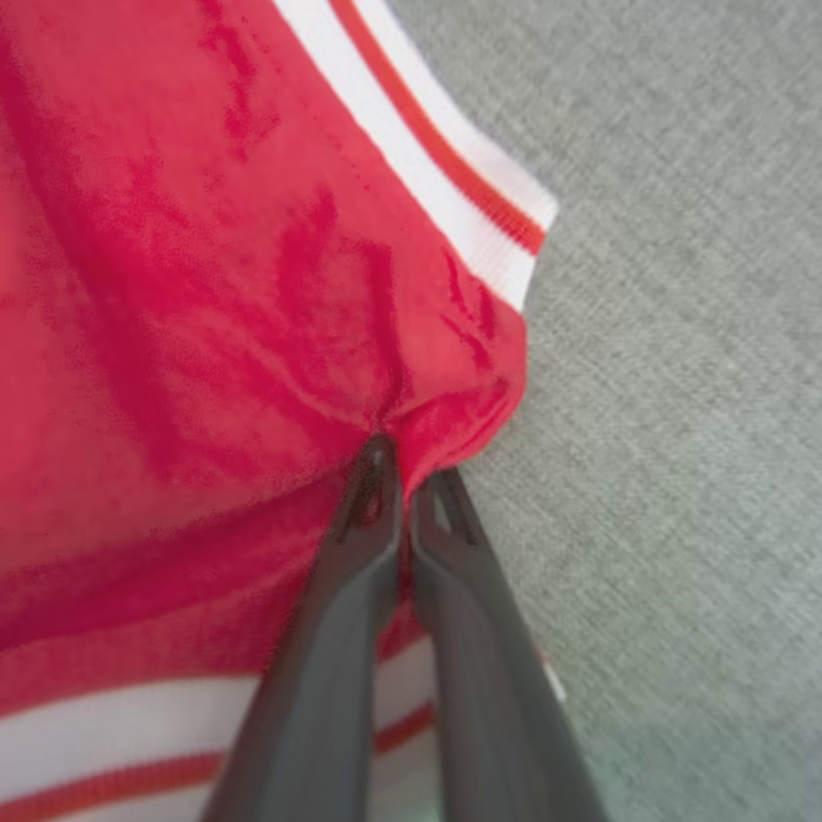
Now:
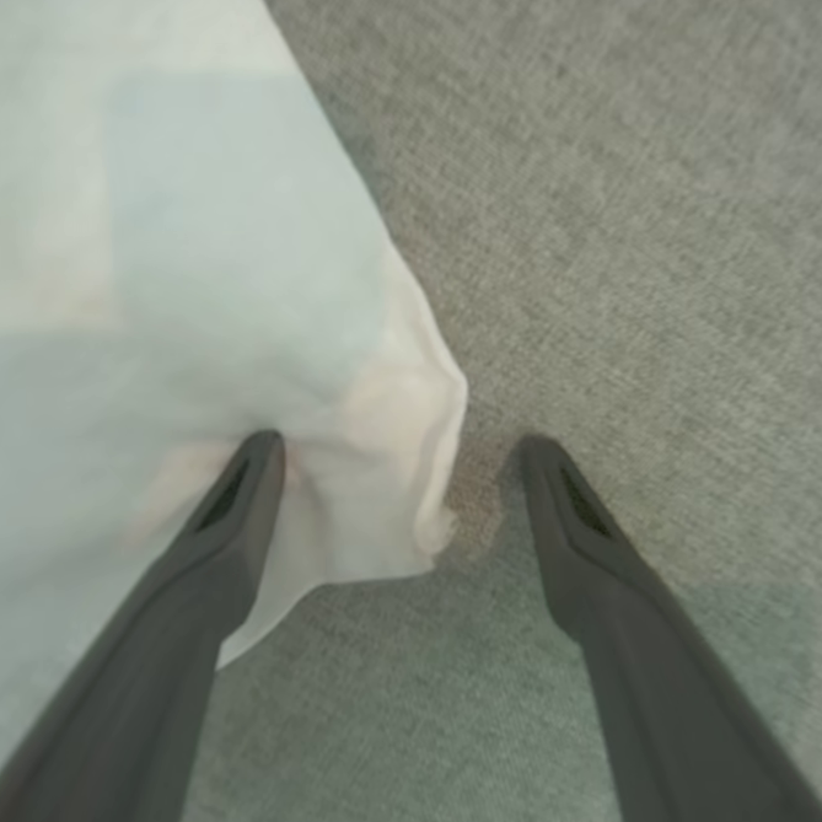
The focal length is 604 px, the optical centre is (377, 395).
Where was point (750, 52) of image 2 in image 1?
out of view
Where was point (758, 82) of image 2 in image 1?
out of view
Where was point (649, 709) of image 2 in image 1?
on the gripper
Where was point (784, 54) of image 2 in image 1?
out of view
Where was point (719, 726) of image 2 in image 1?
on the gripper
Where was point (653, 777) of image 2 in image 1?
on the gripper
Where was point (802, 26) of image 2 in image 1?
out of view
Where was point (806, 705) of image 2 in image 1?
out of view
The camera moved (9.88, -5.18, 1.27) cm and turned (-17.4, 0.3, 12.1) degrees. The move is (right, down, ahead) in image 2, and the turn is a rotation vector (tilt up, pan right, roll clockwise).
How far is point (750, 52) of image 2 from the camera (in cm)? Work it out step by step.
Match in image 1: out of view, so can't triangulate
Depth ≈ 7.5 cm
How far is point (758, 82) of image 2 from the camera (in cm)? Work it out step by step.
Match in image 1: out of view, so can't triangulate
Depth ≈ 7.6 cm
